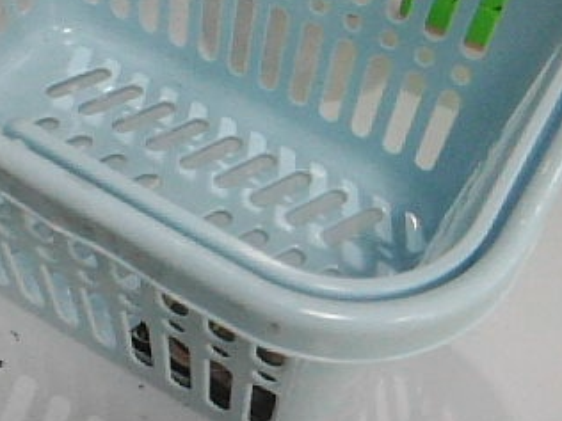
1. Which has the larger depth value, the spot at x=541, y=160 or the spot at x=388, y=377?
the spot at x=388, y=377
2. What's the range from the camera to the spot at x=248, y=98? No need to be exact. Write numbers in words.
forty-nine centimetres
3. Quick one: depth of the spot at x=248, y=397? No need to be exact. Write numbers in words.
thirty-four centimetres
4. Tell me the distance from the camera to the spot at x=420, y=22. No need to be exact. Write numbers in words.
forty centimetres
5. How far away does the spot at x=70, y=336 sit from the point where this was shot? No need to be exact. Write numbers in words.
forty-one centimetres
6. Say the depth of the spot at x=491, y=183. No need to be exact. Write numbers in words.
twenty-six centimetres
